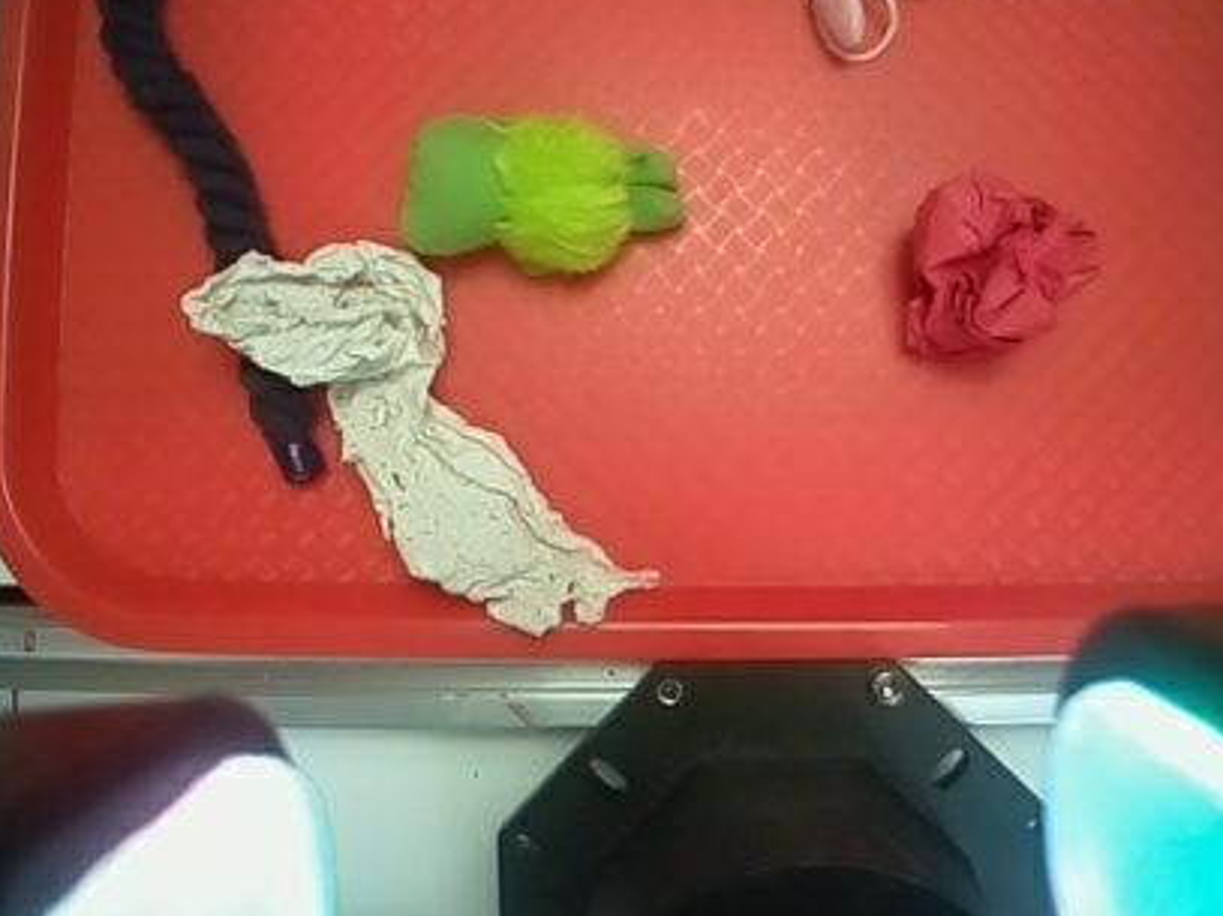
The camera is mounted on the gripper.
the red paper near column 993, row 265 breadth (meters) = 0.048
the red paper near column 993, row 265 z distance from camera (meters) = 0.258
